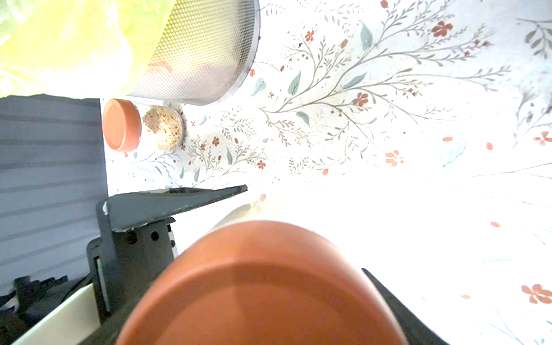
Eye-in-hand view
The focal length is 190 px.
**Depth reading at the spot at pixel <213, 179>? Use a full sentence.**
The camera is separated from the spot at pixel <213, 179> by 37.3 cm.

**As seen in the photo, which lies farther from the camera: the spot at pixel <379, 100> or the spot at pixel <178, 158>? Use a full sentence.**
Looking at the spot at pixel <379, 100> and the spot at pixel <178, 158>, the one further back is the spot at pixel <178, 158>.

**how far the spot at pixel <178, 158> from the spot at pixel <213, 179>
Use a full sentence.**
Measured in 3D, the distance from the spot at pixel <178, 158> to the spot at pixel <213, 179> is 10.7 cm.

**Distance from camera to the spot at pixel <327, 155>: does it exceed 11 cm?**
yes

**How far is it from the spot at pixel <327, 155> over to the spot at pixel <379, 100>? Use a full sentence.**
In the real scene, the spot at pixel <327, 155> and the spot at pixel <379, 100> are separated by 8.5 cm, point to point.

